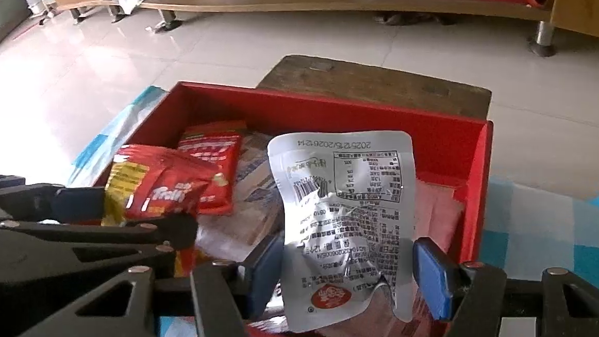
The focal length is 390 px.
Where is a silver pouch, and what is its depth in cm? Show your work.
Position in the image: (347, 211)
Edges: (284, 235), (415, 221)
Span in pixels = √((415 - 284)² + (235 - 221)²) = 132 px
True span ≈ 5.0 cm
Depth = focal length × true span / span in pixels = 390 × 5.0 / 132 = 14.8 cm
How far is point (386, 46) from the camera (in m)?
0.891
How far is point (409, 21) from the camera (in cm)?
93.7
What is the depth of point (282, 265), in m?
0.134
